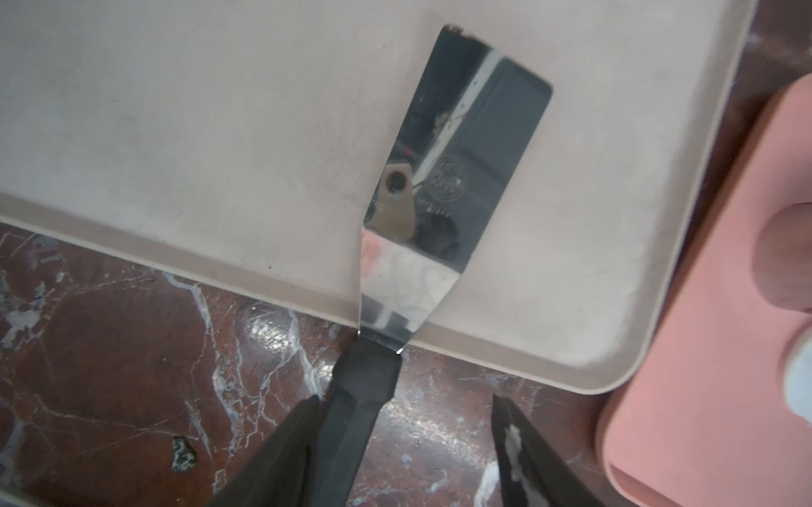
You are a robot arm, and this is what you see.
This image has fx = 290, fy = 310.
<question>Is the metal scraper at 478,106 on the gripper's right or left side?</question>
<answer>Hmm, right.</answer>
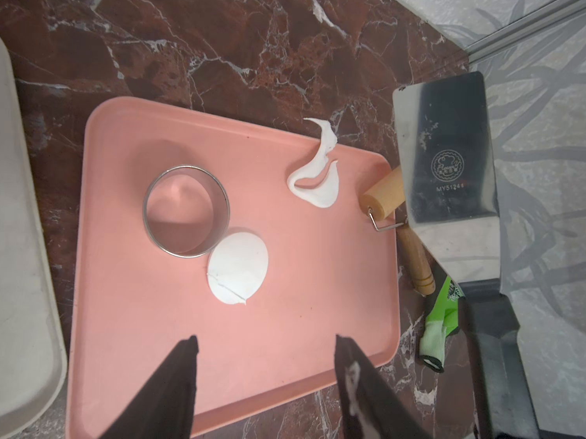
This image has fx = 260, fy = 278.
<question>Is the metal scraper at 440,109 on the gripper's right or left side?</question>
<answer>Hmm, right.</answer>
